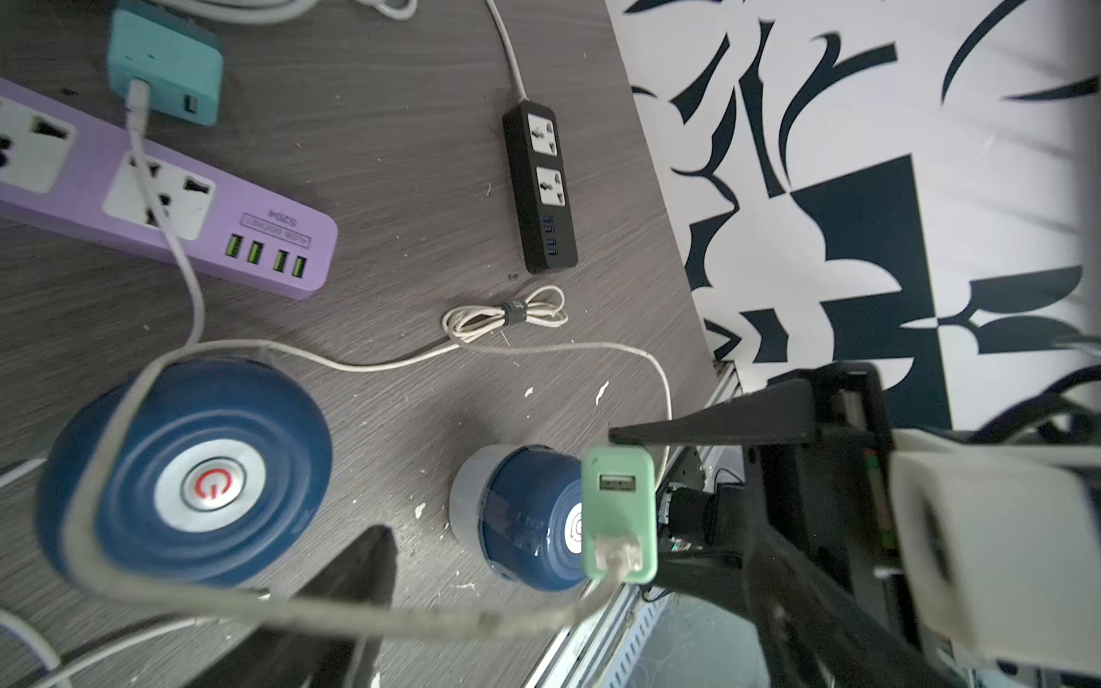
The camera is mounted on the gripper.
is the adapter over 5 cm wide
Return a boolean.
false

please estimate depth for the adapter
[cm] Just the number.
12.6

Please report the distance between the lens and the black strip. [cm] Just the number.
38.4

